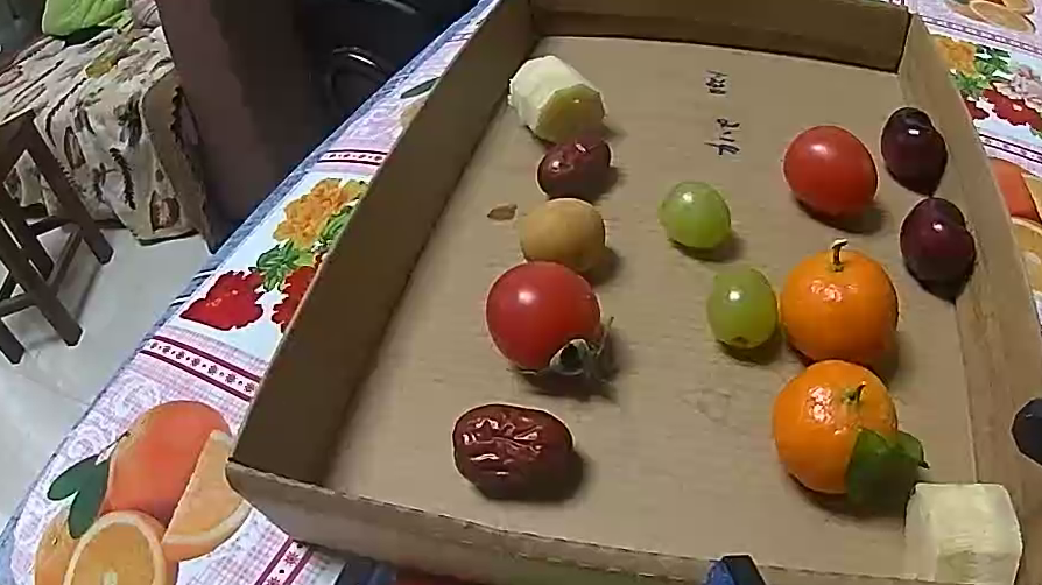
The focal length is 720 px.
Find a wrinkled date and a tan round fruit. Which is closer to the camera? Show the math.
Wrinkled date: at (514, 450), depth ≈ 18.4 cm
Tan round fruit: at (567, 230), depth ≈ 22.6 cm
Compare the depths: 18.4 < 22.6
Closer to the camera: wrinkled date
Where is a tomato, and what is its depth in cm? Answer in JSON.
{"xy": [831, 171], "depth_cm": 22.9}
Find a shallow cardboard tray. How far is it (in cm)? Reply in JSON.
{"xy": [709, 71], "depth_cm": 31.6}
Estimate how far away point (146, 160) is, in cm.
142.2
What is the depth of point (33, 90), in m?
1.560
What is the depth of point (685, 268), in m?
0.237
